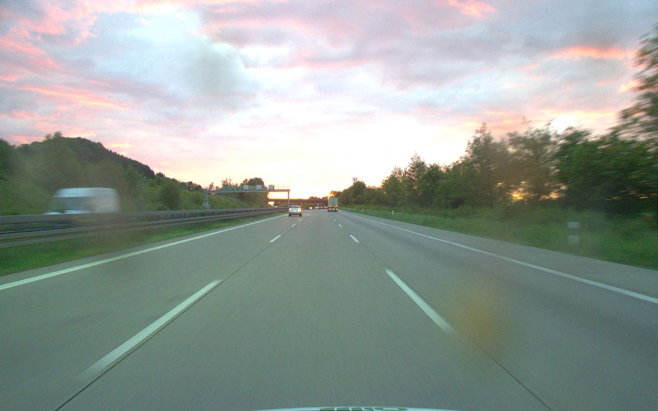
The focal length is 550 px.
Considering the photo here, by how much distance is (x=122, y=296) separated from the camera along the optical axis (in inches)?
368

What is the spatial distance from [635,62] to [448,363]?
24399 mm

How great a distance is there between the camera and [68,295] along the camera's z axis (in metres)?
9.40

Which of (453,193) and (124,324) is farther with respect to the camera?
(453,193)

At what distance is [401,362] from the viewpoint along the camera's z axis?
550 centimetres

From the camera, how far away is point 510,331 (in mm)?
6919

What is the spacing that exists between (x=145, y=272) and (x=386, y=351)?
824 cm

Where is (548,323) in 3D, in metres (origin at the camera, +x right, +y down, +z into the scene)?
(2.84, 1.54, 7.36)

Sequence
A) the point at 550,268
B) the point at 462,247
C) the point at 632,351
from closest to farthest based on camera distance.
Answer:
1. the point at 632,351
2. the point at 550,268
3. the point at 462,247

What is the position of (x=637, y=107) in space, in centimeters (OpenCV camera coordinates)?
(1313, -392, 2397)

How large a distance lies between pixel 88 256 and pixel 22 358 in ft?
37.2

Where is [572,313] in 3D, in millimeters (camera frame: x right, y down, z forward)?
(3478, 1549, 8074)

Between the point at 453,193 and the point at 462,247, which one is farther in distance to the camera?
the point at 453,193

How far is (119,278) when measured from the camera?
1150cm

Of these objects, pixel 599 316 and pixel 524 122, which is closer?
pixel 599 316

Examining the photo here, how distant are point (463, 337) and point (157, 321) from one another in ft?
12.9

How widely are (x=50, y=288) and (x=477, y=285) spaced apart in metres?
8.07

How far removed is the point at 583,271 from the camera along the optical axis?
43.7 ft

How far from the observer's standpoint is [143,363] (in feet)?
18.0

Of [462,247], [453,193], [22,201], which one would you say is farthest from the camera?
[22,201]

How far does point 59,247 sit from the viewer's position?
16685mm

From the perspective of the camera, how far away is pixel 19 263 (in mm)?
13189

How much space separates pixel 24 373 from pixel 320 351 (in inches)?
110
